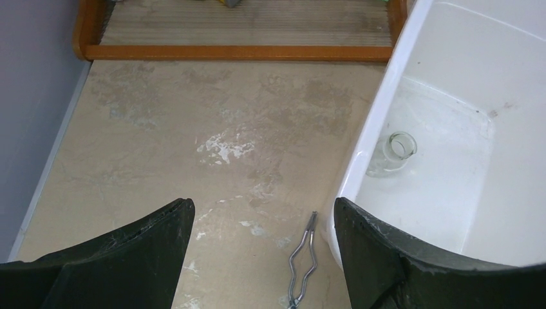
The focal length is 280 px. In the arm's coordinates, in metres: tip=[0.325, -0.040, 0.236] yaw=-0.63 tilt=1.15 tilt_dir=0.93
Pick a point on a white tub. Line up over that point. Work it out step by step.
White tub: at (369, 129)
Spot straight below the gripper: (262, 226)
Gap right in the picture ≈ 0.081 m
Gap up in the picture ≈ 0.063 m
Picture right, in the arm's axes = (cos(yaw), sin(yaw)) = (cos(-0.63), sin(-0.63)) = (0.808, -0.589)
Picture up, in the arm's axes = (-sin(yaw), cos(yaw)) = (0.589, 0.808)
Move = gap right · picture right + gap up · picture up = 0.081 · (0.808, -0.589) + 0.063 · (0.589, 0.808) = (0.103, 0.003) m
New position = tip + move = (0.325, -0.040) + (0.103, 0.003) = (0.428, -0.037) m
Distance to move = √(0.103² + 0.003²) = 0.103 m
Lined up to begin with (within 0.02 m)? 0.103 ≥ 0.02, so no
